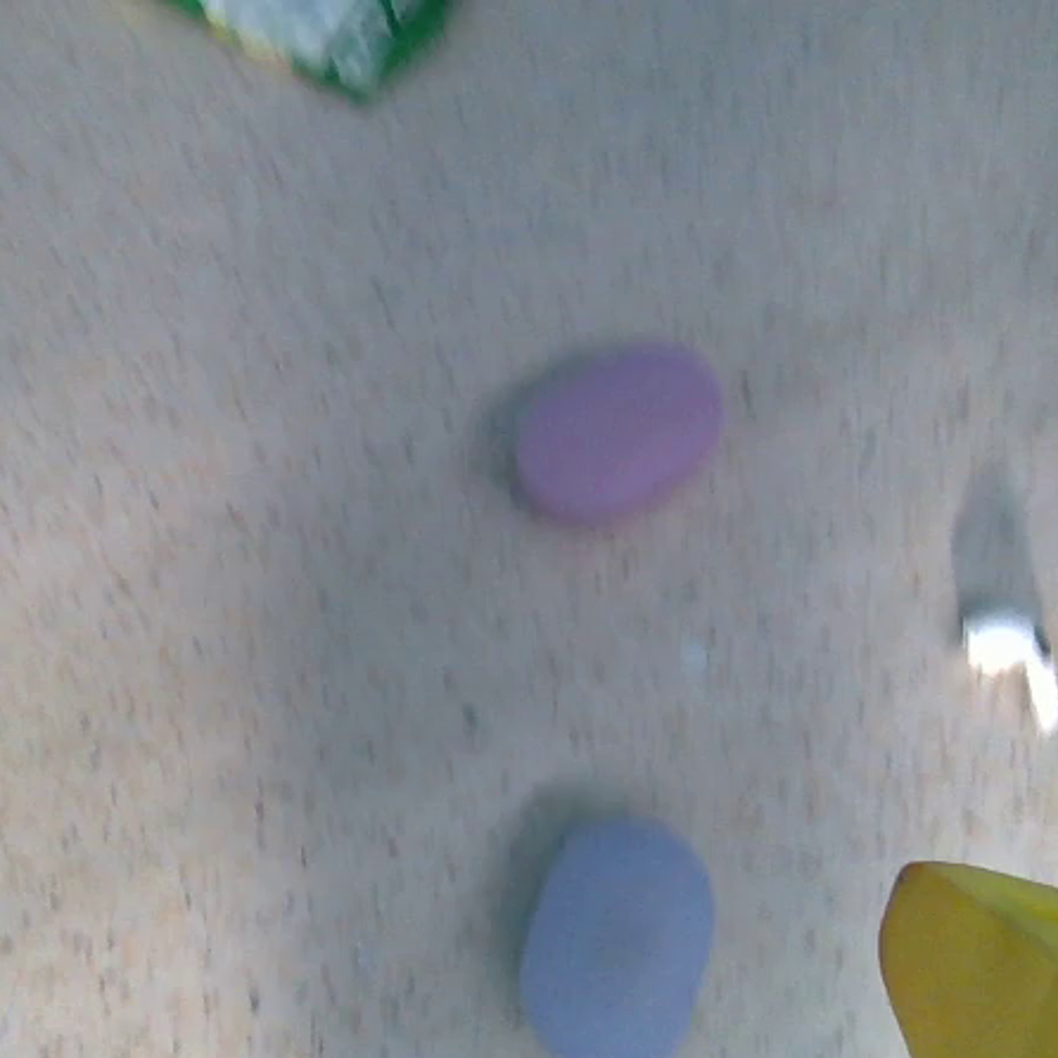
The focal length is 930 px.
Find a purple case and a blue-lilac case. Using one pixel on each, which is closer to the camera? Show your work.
Purple case: pixel (613, 432), depth ≈ 25.1 cm
Blue-lilac case: pixel (613, 945), depth ≈ 21.9 cm
Comparison: 21.9 < 25.1
Closer to the camera: blue-lilac case
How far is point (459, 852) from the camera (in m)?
0.249
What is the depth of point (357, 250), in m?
0.308
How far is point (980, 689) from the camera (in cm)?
24.4
